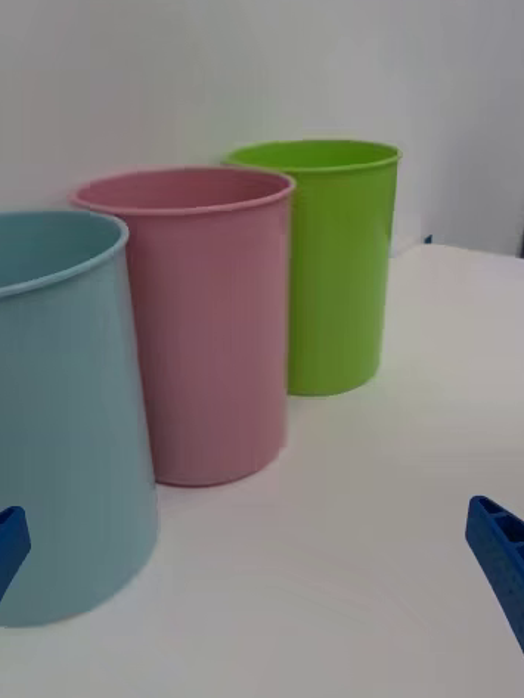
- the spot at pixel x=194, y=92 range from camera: 52 cm
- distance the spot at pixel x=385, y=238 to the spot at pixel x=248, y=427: 23 cm
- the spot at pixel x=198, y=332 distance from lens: 40 cm
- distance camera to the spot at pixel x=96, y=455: 33 cm
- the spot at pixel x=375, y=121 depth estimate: 77 cm
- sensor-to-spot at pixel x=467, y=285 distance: 84 cm
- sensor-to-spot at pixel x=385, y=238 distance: 55 cm
